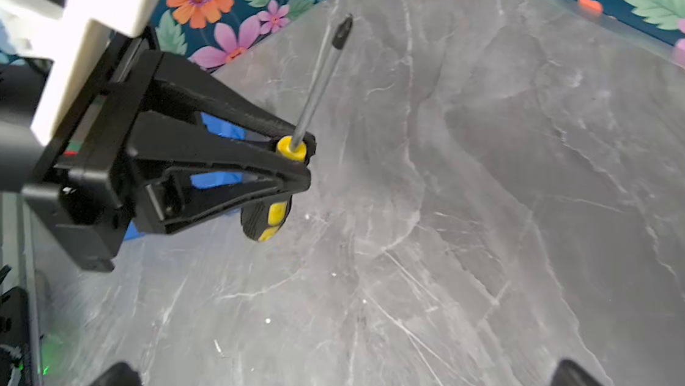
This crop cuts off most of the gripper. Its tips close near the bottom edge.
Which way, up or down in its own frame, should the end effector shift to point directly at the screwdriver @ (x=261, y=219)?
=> down
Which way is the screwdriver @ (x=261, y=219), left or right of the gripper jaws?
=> left
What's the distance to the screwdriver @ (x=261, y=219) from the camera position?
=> 21.8 cm
